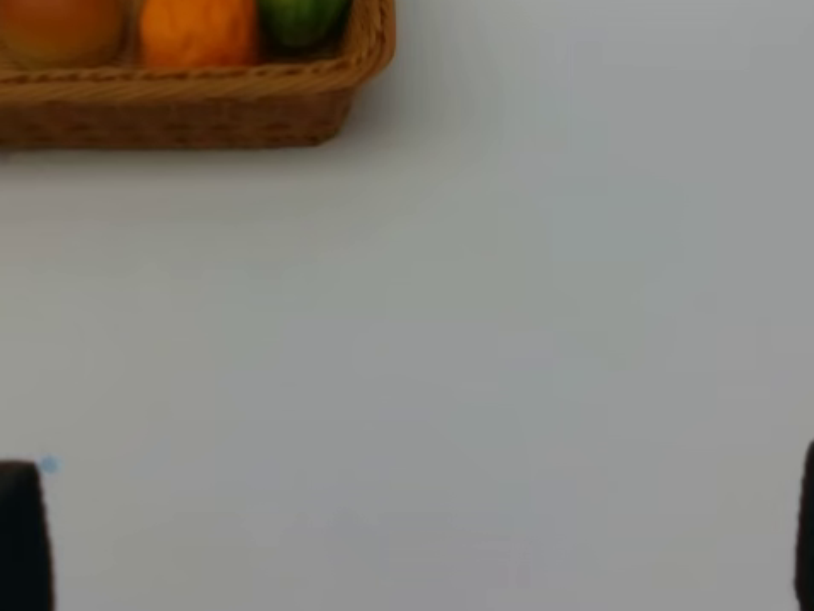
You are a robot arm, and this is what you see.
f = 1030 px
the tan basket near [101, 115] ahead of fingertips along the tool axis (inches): 15.3
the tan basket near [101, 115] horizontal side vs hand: left
